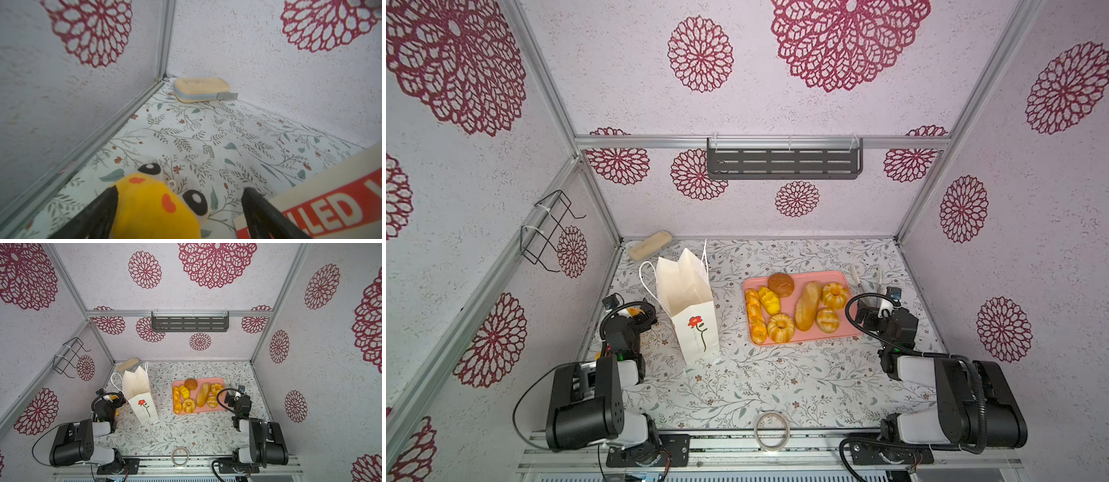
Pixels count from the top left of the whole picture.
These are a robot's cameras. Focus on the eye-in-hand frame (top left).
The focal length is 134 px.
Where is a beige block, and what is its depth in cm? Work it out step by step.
Location: (202, 88)
Edge pixels: (205, 77), (205, 101)
Apparent span = 101 - 77 = 24 px
Physical span: about 7.0 cm
Distance = focal length * physical span / apparent span = 134 * 7.0 / 24 = 39.1 cm
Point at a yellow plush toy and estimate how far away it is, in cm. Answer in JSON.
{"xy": [148, 206], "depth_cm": 10.8}
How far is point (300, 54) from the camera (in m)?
0.368
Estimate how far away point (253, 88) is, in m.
0.450
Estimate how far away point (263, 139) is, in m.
0.326
